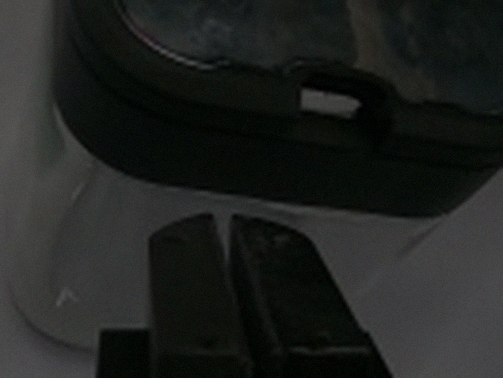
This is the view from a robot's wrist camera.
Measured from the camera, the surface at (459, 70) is 12.6 cm away.
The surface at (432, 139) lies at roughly 11.8 cm from the camera.
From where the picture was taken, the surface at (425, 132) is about 11.7 cm away.
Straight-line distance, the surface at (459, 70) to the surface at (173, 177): 4.6 cm.
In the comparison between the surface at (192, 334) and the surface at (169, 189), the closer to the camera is the surface at (192, 334).
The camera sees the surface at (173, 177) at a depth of 10.7 cm.
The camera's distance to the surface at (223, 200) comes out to 11.7 cm.
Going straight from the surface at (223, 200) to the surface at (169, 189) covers 0.9 cm.
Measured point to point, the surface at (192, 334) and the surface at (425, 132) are 5.2 cm apart.
